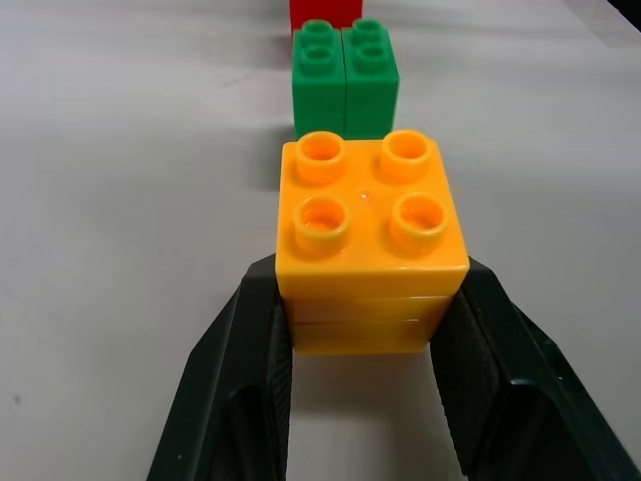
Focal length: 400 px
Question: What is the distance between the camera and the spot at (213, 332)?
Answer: 7.0 centimeters

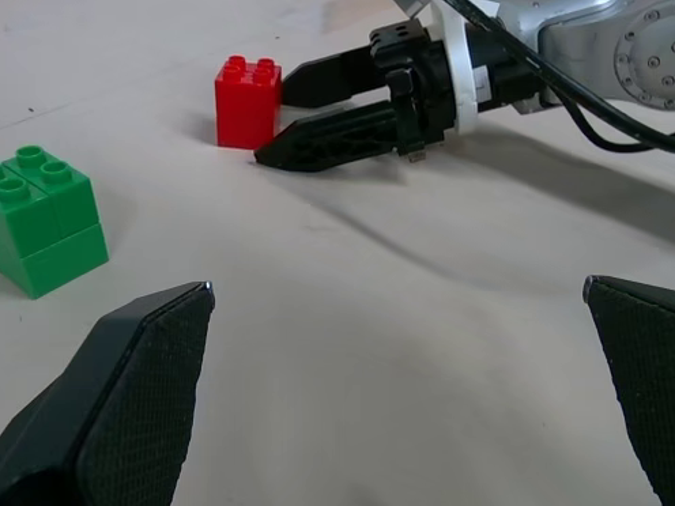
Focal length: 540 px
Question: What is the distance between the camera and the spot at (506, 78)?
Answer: 26.1 centimeters

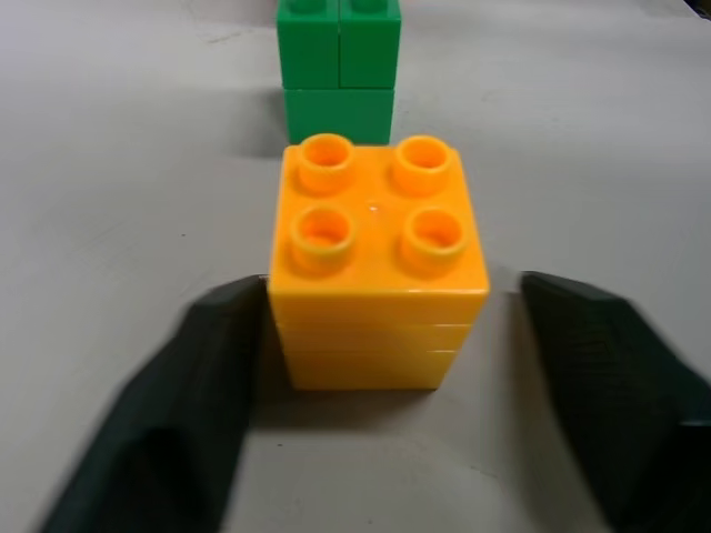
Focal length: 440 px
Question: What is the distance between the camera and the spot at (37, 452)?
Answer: 8.4 centimeters

